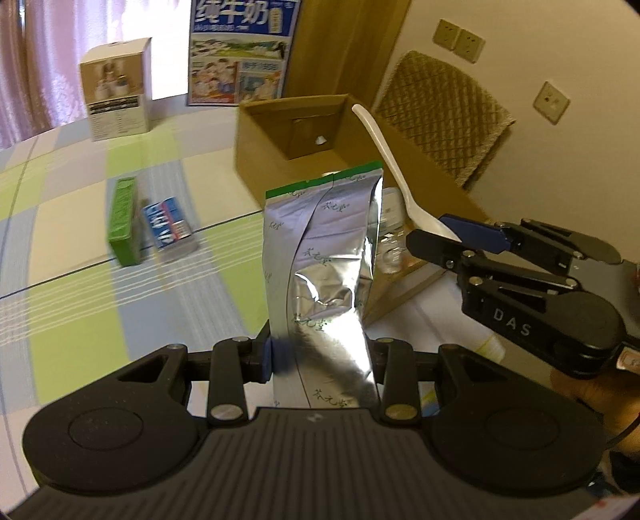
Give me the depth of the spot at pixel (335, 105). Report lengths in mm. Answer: 486
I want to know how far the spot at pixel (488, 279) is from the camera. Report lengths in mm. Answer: 130
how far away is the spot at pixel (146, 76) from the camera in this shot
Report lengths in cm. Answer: 42.4
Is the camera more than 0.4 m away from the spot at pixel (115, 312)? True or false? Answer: false
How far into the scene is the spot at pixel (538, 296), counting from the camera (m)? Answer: 0.108
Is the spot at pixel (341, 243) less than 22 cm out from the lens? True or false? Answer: true
